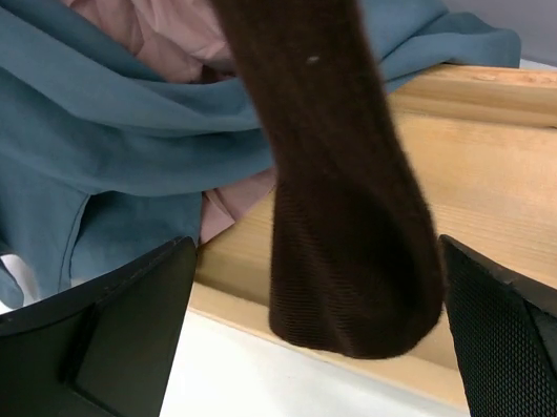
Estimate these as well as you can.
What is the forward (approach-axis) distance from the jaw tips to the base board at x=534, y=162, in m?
Around 0.141m to go.
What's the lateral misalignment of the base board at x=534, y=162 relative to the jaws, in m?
It's 0.172m right.
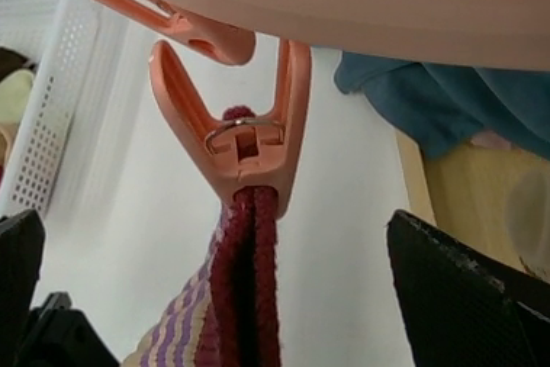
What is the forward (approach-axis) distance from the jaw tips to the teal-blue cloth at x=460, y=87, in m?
Around 0.227m to go.
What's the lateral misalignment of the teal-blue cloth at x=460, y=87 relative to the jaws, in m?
It's 0.181m right.
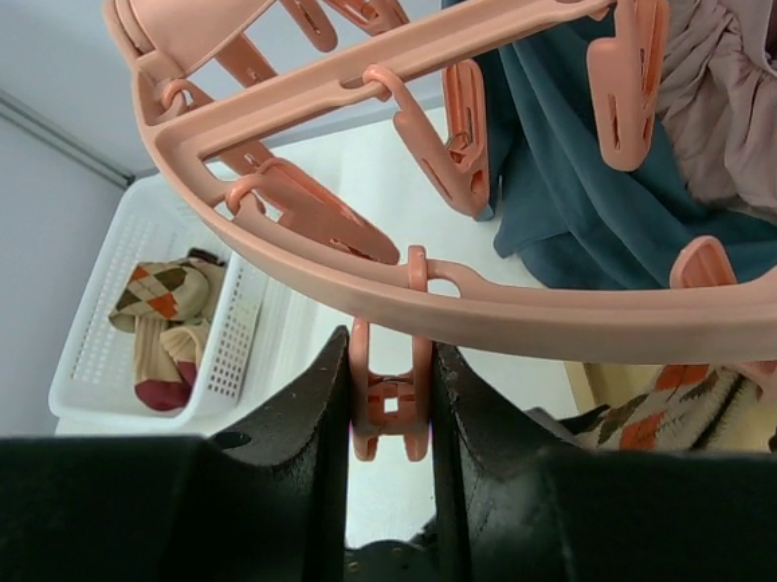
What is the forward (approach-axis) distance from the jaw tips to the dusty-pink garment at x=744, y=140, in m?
Around 0.206m to go.
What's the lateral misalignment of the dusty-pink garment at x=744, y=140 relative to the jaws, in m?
It's 0.229m right.
